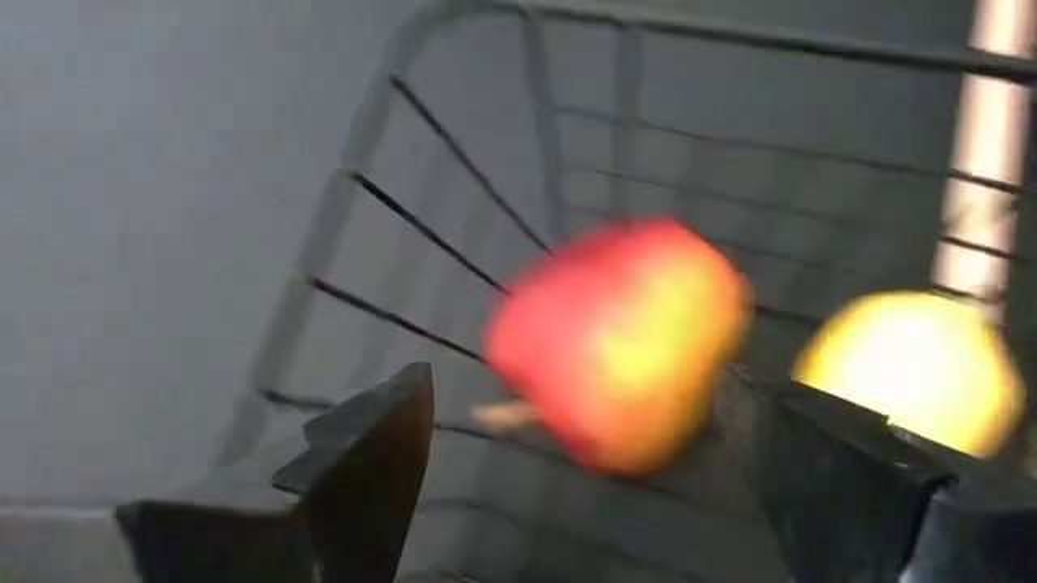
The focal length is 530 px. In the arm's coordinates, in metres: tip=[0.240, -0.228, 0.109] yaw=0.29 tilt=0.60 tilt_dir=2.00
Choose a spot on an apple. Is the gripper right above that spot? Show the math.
Apple: at (621, 321)
Spot straight below the gripper: (572, 398)
Error right in the image ≈ 0.015 m
Error up in the image ≈ 0.022 m
Image right, in the arm's axes = (cos(yaw), sin(yaw)) = (cos(0.29), sin(0.29)) = (0.958, 0.286)
Image up, in the arm's axes = (-sin(yaw), cos(yaw)) = (-0.286, 0.958)
Move = error right × image right + error up × image up = 0.015 × (0.958, 0.286) + 0.022 × (-0.286, 0.958) = (0.008, 0.025) m
Target = tip + move = (0.240, -0.228) + (0.008, 0.025) = (0.248, -0.203) m
Length of the move = √(0.008² + 0.025²) = 0.026 m
Lined up (within 0.02 m)? 0.026 ≥ 0.02, so no
